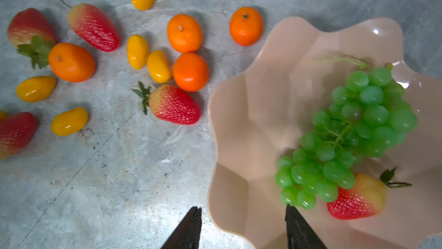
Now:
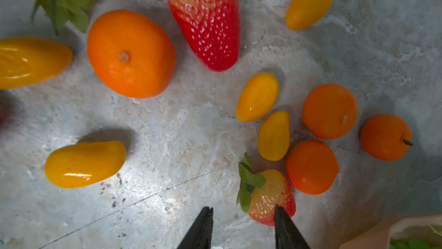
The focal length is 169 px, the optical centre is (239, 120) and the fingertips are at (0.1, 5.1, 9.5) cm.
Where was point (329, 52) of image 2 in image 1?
[179, 6]
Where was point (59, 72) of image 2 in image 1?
[53, 89]
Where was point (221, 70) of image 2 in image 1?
[111, 48]
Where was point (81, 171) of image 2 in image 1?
[67, 124]
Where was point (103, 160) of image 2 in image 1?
[74, 116]
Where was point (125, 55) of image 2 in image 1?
[58, 58]
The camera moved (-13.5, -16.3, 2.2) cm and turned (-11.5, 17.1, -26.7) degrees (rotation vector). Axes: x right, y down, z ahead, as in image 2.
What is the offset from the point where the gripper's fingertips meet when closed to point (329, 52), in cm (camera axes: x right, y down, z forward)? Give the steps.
Match in image 1: (179, 6)
Lens distortion: small
Corrected for the turn = (179, 6) rotated by (11.5, -17.1, 26.7) degrees = (188, -107)
Shift in y = -107 - 52 = -159 px
Pixels from centre = -107 - 120 = -227 px
Depth = (focal length · move down - pixels from centre · move ahead) / shift = (169 · (-16.3) - (-227) · 2.2) / (-159) = (-2754.7 - (-499.4)) / (-159) = -2255.3 / (-159) = 14.2 cm
Right of the camera ≈ 7.6 cm
Down from the camera ≈ -5.4 cm
Offset = (right, down, depth) - fingertips = (7.6, -5.4, 14.2) - (0.1, 5.1, 9.5) = (7.5, -10.5, 4.7) cm
Between the fingers? no
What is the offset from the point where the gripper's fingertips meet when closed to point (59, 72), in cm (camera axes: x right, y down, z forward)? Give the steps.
Match in image 1: (53, 89)
Lens distortion: small
Corrected for the turn = (53, 89) rotated by (11.5, -17.1, 26.7) degrees = (-92, -145)
Shift in y = -145 - 72 = -217 px
Pixels from centre = -145 - 120 = -265 px
Depth = (focal length · move down - pixels from centre · move ahead) / shift = (169 · (-16.3) - (-265) · 2.2) / (-217) = (-2754.7 - (-583)) / (-217) = -2171.7 / (-217) = 10.0 cm
Right of the camera ≈ -10.7 cm
Down from the camera ≈ -2.6 cm
Offset = (right, down, depth) - fingertips = (-10.7, -2.6, 10.0) - (0.1, 5.1, 9.5) = (-10.8, -7.7, 0.5) cm
Between the fingers? no
